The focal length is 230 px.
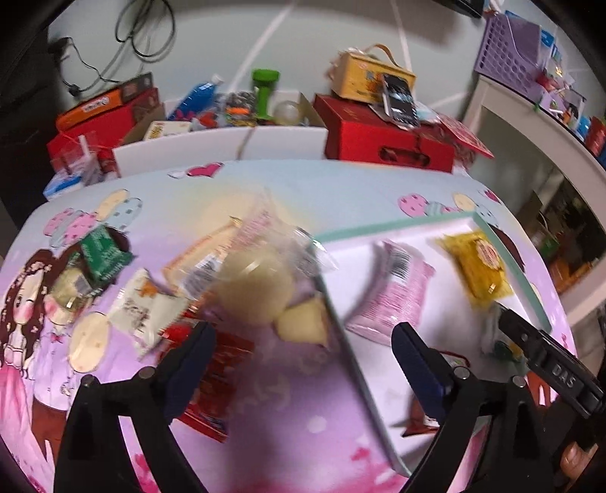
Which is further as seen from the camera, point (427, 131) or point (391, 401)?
point (427, 131)

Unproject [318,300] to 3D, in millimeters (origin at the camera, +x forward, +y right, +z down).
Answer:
(175, 12, 30)

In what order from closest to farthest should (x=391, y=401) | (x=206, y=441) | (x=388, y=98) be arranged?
1. (x=206, y=441)
2. (x=391, y=401)
3. (x=388, y=98)

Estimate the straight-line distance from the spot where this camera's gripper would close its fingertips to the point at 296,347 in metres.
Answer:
0.065

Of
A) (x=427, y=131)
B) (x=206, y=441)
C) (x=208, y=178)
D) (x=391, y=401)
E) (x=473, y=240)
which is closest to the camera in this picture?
(x=206, y=441)

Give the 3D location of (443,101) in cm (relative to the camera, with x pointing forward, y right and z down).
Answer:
(56.9, 50.4, -57.0)

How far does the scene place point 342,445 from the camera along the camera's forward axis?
5.33 inches

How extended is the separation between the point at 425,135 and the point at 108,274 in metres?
0.667

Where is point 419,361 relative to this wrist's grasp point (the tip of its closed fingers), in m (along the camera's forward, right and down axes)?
(-0.051, 0.048, 0.006)

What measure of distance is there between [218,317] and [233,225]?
8.5 cm

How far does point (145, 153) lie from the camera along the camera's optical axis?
12.55 inches

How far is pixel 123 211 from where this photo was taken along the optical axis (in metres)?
0.250

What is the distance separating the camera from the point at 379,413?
5.60 inches

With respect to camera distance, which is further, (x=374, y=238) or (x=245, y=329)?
(x=374, y=238)

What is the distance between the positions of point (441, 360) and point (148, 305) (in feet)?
0.630

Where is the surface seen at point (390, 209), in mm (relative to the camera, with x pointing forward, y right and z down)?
(312, 127, -74)

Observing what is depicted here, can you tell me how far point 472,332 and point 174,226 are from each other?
0.365 m

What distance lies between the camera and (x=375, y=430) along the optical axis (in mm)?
143

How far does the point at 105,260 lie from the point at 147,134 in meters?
0.361

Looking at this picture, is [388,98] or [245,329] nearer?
[245,329]

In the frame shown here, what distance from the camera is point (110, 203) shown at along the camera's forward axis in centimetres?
25.6

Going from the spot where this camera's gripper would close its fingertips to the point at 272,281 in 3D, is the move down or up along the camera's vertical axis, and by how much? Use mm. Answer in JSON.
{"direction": "up", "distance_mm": 20}

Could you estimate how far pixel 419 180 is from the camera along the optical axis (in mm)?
377

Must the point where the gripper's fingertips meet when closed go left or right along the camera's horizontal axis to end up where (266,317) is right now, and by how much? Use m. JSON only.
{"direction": "left", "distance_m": 0.027}

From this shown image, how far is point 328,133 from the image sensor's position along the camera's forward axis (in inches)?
18.23

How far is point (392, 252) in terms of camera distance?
0.700 ft

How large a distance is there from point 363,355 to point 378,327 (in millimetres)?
30
